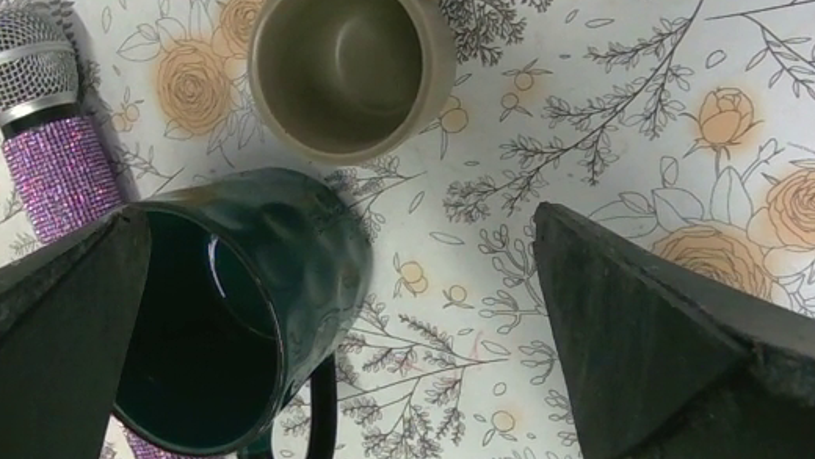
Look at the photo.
Is the mug at column 270, row 268 offset to the left relative to the end effector? True or false? Answer: True
In the displayed image, does the purple cylinder at column 61, row 173 lie down or up relative to the mug at column 270, row 268? Answer: Up
Can you tell me which way the gripper should slide sideways to line up with the purple cylinder at column 61, row 173? Answer: Left
In the photo, does the purple cylinder at column 61, row 173 lie right or left of the cup at column 353, row 57? Answer: Left
The purple cylinder at column 61, row 173 won't move. To reach it, does the cup at column 353, row 57 go up or down in the image? Answer: Down
